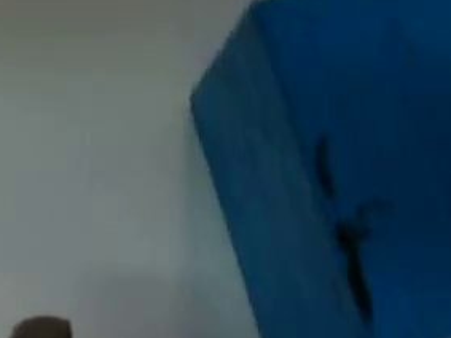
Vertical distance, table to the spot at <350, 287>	57 millimetres
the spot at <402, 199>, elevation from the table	57 millimetres
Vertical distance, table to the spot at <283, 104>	55 millimetres
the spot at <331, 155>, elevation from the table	56 millimetres
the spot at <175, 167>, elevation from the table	0 millimetres
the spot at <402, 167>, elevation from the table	57 millimetres
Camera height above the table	174 millimetres
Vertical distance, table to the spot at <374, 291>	57 millimetres
